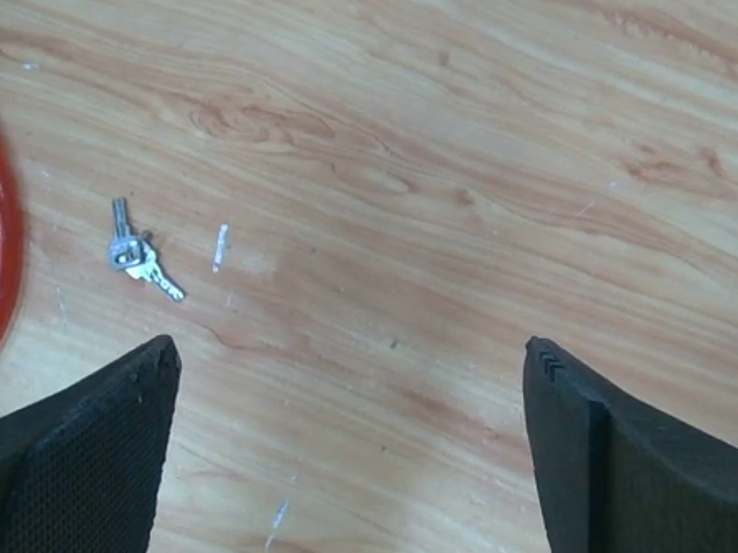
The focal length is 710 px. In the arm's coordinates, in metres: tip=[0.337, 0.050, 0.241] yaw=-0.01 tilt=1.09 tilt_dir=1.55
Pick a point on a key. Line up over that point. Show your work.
Key: pixel (127, 251)
Where the gripper would land: (366, 396)
Offset right in the image ≈ -0.129 m
Offset up in the image ≈ 0.077 m
Image right, in the arm's axes = (cos(yaw), sin(yaw)) = (cos(-0.01), sin(-0.01)) = (1.000, -0.010)
Image up, in the arm's axes = (-sin(yaw), cos(yaw)) = (0.010, 1.000)
Move = offset right × image right + offset up × image up = -0.129 × (1.000, -0.010) + 0.077 × (0.010, 1.000) = (-0.128, 0.078) m
Goal = tip + move = (0.337, 0.050) + (-0.128, 0.078) = (0.209, 0.128) m
Length of the move = √((-0.128)² + 0.078²) = 0.150 m
Lined up to begin with (within 0.02 m)? 0.150 ≥ 0.02, so no
